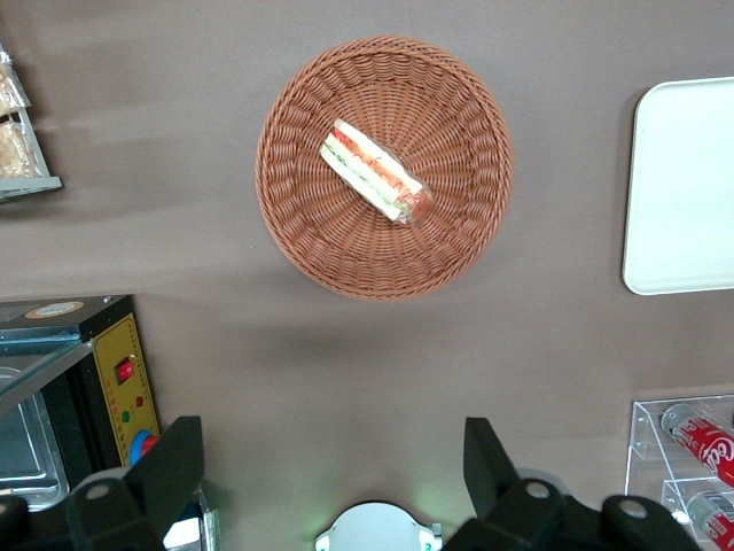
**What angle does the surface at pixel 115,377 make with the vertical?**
2 degrees

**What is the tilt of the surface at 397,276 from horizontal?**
54 degrees

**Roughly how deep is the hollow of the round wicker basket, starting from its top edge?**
4.5 centimetres

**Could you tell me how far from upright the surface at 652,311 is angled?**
90 degrees

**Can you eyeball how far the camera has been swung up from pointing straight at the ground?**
15 degrees

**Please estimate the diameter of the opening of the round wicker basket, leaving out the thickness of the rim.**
27.3 centimetres

